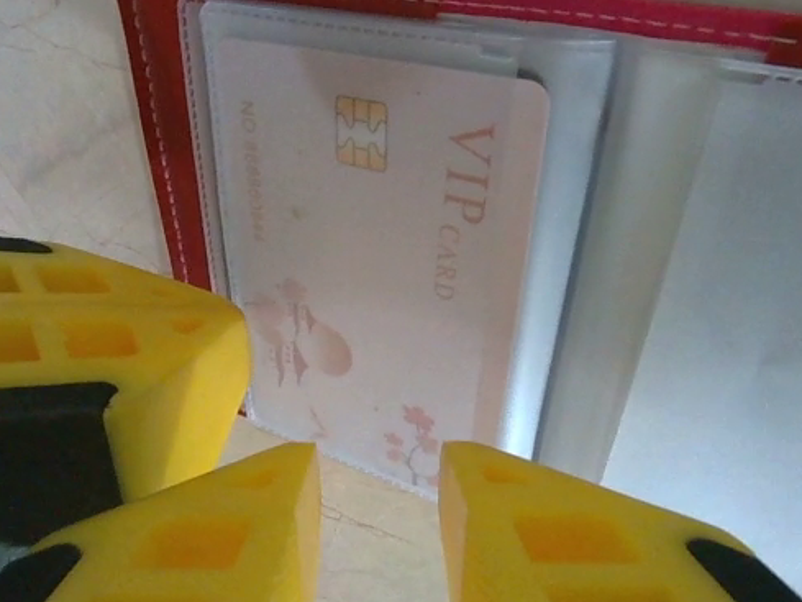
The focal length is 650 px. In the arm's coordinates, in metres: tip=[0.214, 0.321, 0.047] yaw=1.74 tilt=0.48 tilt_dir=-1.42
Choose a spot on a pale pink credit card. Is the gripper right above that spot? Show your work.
Pale pink credit card: pixel (381, 179)
Where the gripper would land: (448, 367)
Offset right in the picture ≈ -0.011 m
Offset up in the picture ≈ 0.034 m
Picture right, in the arm's axes = (cos(yaw), sin(yaw)) = (cos(1.74), sin(1.74)) = (-0.168, 0.986)
Picture up, in the arm's axes = (-sin(yaw), cos(yaw)) = (-0.986, -0.168)
Move = offset right · picture right + offset up · picture up = -0.011 · (-0.168, 0.986) + 0.034 · (-0.986, -0.168) = (-0.032, -0.017) m
Target = tip + move = (0.214, 0.321) + (-0.032, -0.017) = (0.182, 0.304) m
Length of the move = √((-0.032)² + (-0.017)²) = 0.036 m
Lined up (within 0.02 m)? 0.036 ≥ 0.02, so no
